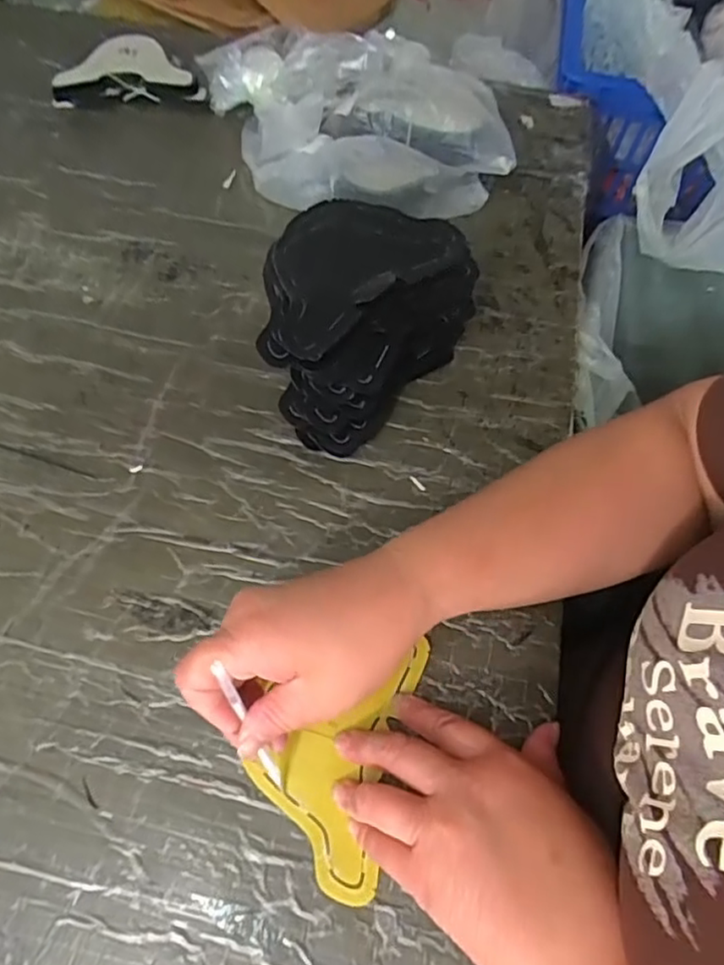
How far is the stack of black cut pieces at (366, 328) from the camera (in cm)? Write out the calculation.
Endpoints: (341, 199), (341, 457)
Physical span ≈ 18.7 cm
Apparent span = 457 − 199 = 258 px
Focal length ≈ 620 px
Depth = focal length × physical span / apparent span = 620 × 18.7 / 258 = 44.9 cm
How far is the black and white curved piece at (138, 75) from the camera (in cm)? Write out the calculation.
Endpoints: (52, 92), (207, 89)
Physical span ≈ 16.2 cm
Apparent span = √((207 − 52)² + (92 − 89)²) = 155 px
Depth = focal length × physical span / apparent span = 620 × 16.2 / 155 = 64.8 cm
